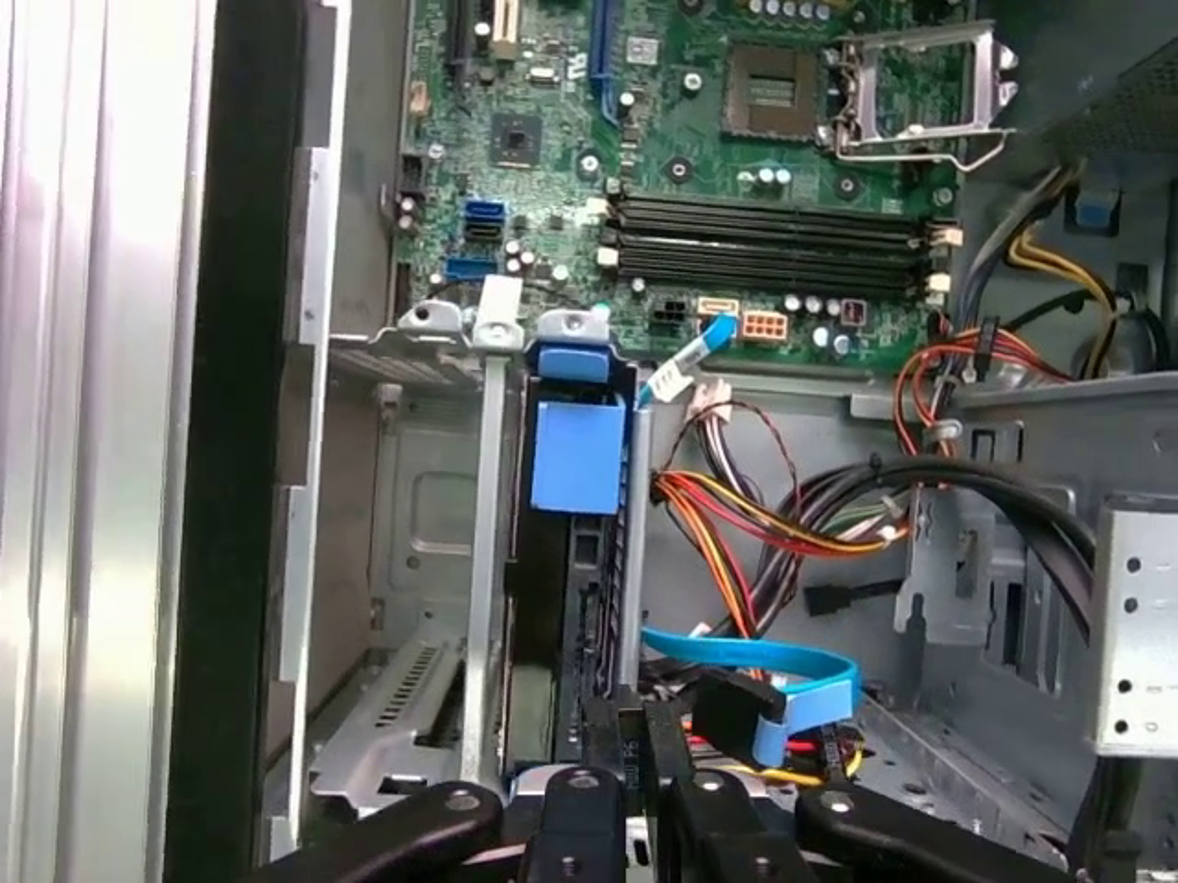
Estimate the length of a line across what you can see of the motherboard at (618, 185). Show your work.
Physical size ≈ 24.3 cm
Edges: (398, 185), (956, 185)
Size in pixels = 956 - 398 = 558 px
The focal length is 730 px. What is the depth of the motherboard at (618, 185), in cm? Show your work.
Depth = focal length * physical size / size in pixels = 730 * 24.3 / 558 = 31.8 cm
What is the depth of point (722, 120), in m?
0.315
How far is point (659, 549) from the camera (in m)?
0.330
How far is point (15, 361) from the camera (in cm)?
32.4
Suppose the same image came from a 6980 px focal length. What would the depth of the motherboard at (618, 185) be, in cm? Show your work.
Depth = focal length * physical size / size in pixels = 6980 * 24.3 / 558 = 304.0 cm
